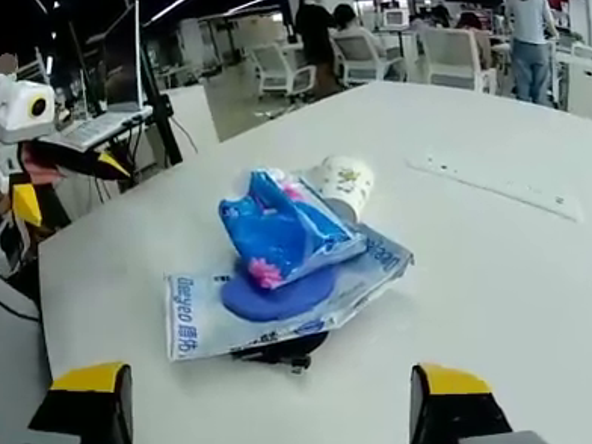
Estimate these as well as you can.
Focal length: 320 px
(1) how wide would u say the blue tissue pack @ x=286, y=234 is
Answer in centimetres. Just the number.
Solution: 10.2
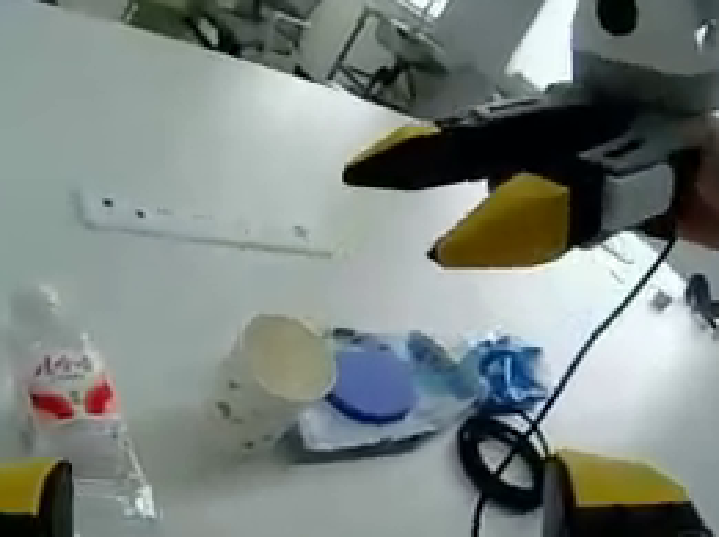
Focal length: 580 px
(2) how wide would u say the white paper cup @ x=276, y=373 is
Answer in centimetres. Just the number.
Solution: 5.5
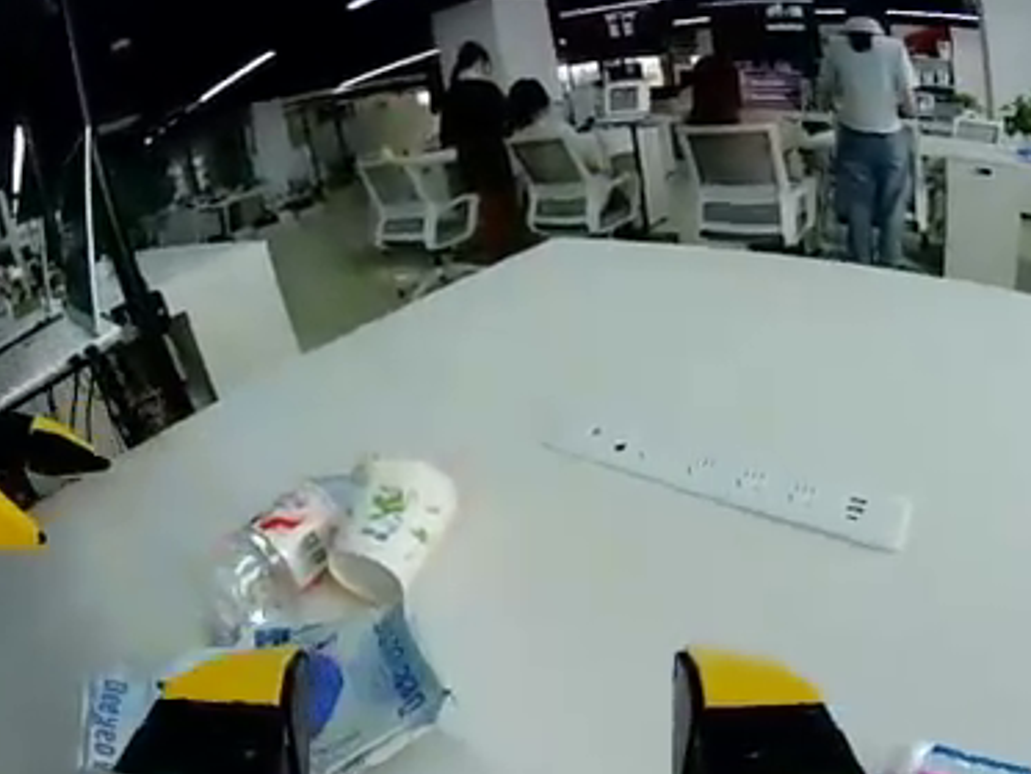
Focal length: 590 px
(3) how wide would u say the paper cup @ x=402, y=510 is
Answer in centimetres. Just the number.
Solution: 5.5
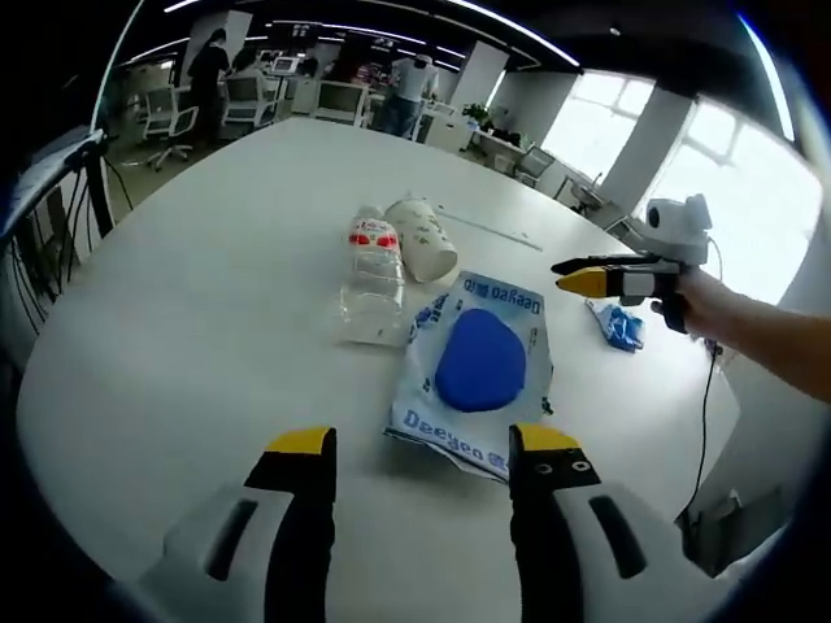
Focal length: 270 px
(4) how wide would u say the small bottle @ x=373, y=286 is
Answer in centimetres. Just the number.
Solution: 4.6
